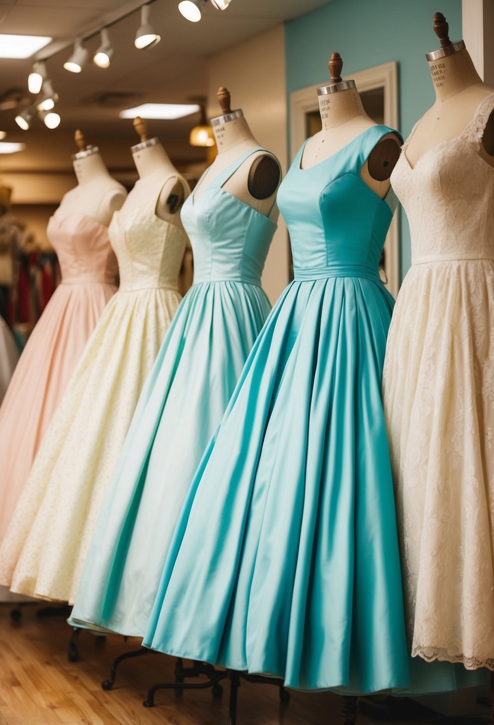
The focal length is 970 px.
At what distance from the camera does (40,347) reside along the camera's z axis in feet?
12.6

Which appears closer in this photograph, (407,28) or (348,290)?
(348,290)

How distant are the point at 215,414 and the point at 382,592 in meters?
0.89

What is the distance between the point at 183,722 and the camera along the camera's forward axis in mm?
2711

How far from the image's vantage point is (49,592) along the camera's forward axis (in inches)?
121

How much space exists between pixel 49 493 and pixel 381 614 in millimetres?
1553

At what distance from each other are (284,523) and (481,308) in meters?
0.65

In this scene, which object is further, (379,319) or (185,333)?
(185,333)

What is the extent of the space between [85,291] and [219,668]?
150 centimetres

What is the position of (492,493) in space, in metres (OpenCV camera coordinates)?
(0.51, 0.28, 2.04)

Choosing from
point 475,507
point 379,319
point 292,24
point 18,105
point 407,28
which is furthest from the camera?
point 18,105

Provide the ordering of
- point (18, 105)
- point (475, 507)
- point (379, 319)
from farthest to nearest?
point (18, 105), point (379, 319), point (475, 507)

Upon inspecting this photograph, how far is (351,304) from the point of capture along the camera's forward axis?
8.00 ft

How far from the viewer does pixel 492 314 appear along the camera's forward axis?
2166 mm

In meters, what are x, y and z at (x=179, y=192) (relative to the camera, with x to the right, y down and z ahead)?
(-0.24, -0.59, 3.37)

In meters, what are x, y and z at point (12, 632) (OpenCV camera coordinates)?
(-0.88, 1.02, 3.67)

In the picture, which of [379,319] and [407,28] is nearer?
[379,319]

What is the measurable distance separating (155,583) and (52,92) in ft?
7.26

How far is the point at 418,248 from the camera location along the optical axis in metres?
2.33

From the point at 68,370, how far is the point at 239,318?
1047 mm

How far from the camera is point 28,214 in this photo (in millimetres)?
5301

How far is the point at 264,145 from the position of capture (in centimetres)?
443

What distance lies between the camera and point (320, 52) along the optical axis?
4.06 m
